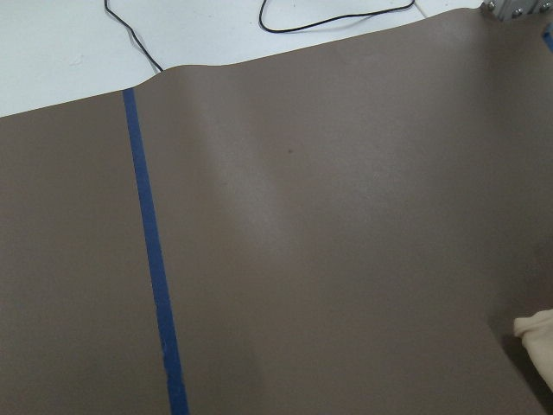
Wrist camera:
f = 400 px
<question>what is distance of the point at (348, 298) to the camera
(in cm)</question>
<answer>26.5 cm</answer>
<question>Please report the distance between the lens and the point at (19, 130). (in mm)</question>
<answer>349 mm</answer>
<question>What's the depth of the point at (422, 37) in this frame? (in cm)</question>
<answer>39.3 cm</answer>
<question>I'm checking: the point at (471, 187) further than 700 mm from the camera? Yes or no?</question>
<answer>no</answer>
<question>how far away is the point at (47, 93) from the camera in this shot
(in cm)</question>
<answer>51.9 cm</answer>
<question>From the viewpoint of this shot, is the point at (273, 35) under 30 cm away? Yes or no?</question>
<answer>no</answer>
